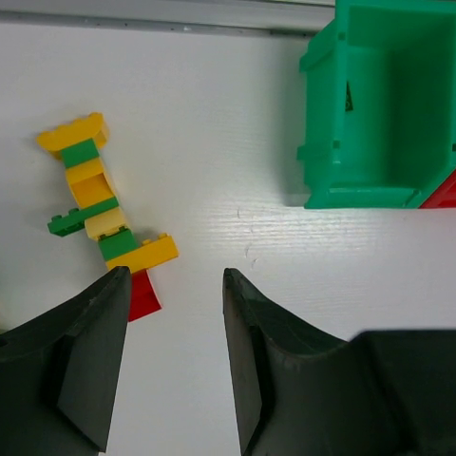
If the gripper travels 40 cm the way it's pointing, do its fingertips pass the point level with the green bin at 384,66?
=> Yep.
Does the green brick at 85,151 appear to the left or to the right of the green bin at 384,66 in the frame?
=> Left.
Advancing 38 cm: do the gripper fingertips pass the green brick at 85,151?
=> Yep.
